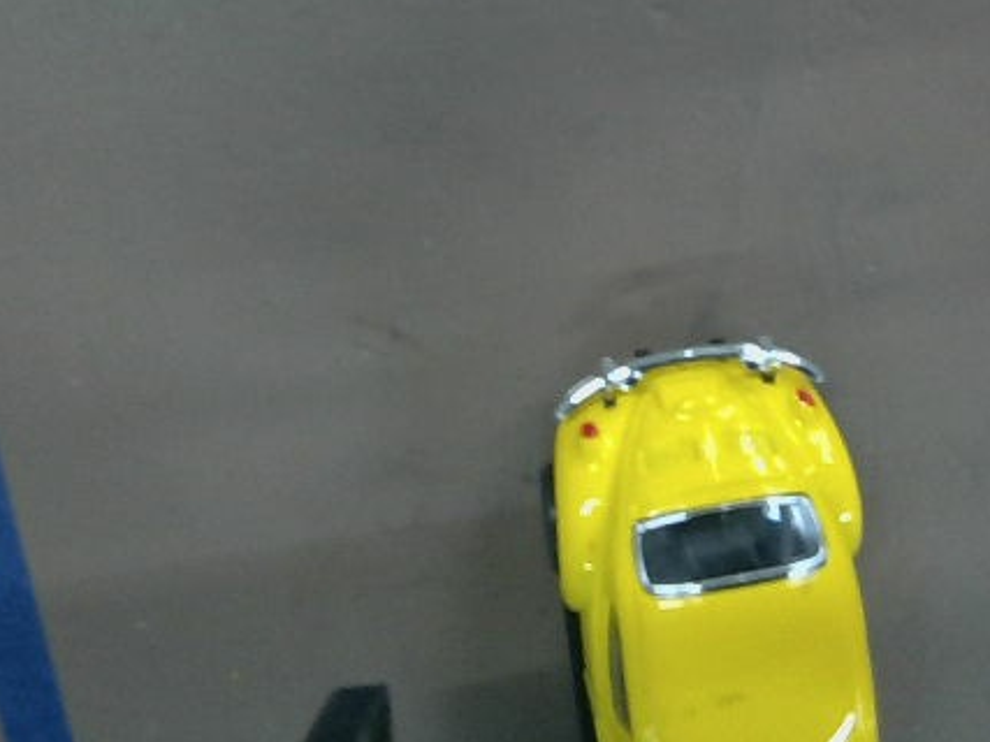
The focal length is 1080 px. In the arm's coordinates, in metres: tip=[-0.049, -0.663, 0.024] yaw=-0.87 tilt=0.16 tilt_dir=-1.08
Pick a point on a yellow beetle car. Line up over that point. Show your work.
Yellow beetle car: pixel (703, 495)
Where the gripper would land: (712, 703)
Gap right in the picture ≈ -0.004 m
Gap up in the picture ≈ 0.036 m
Picture right, in the arm's axes = (cos(yaw), sin(yaw)) = (cos(-0.87), sin(-0.87)) = (0.645, -0.764)
Picture up, in the arm's axes = (-sin(yaw), cos(yaw)) = (0.764, 0.645)
Move = gap right · picture right + gap up · picture up = -0.004 · (0.645, -0.764) + 0.036 · (0.764, 0.645) = (0.025, 0.026) m
Goal = tip + move = (-0.049, -0.663) + (0.025, 0.026) = (-0.024, -0.637) m
Distance to move = √(0.025² + 0.026²) = 0.036 m
Already lined up (within 0.02 m)? 0.036 ≥ 0.02, so no
